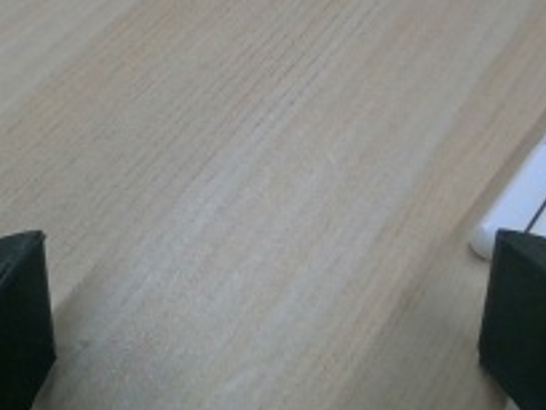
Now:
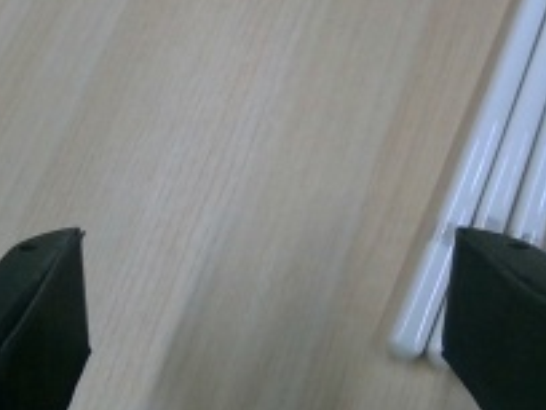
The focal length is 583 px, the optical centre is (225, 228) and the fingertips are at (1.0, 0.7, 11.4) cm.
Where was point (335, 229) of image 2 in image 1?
[426, 124]
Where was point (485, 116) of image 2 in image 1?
out of view
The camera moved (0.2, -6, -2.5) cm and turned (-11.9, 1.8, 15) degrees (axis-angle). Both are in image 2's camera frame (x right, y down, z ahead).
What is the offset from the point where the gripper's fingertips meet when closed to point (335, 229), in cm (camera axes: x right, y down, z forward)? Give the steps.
Same point in image 1: (426, 124)
Lens distortion: small
Corrected for the turn = (426, 124) rotated by (11.9, -1.8, -15) degrees = (367, -55)
Parallax in y = -55 − 229 = -284 px
Pixels from centre = -55 − 228 = -283 px
Depth = (focal length × move down − pixels from centre × move ahead) / parallax = (583 × (-6) − (-283) × (-2.5)) / (-284) = (-3498 − 707.5) / (-284) = -4205.5 / (-284) = 14.8 cm
Right of the camera = (x − centre x) × depth / focal length = (335 − 225) × 14.8 / 583 = 2.8 cm
Down from the camera = (y − centre y) × depth / focal length = (229 − 228) × 14.8 / 583 = 0.0 cm
Offset = (right, down, depth) − fingertips = (2.8, 0.0, 14.8) − (1.0, 0.7, 11.4) = (1.8, -0.7, 3.4) cm
Would the fingertips close on that exact spot? no
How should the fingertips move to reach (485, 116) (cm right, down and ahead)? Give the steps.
Same point in image 1: out of view, so can't triangulate
Estimated depth ≈ 15.2 cm
Right of the camera = (x − centre x) × depth / focal length = (485 − 225) × 15.2 / 583 = 6.8 cm
Down from the camera = (y − centre y) × depth / focal length = (116 − 228) × 15.2 / 583 = -2.9 cm
Offset = (right, down, depth) − fingertips = (6.8, -2.9, 15.2) − (1.0, 0.7, 11.4) = (5.8, -3.6, 3.8) cm
Would the fingertips close on that exact spot? no
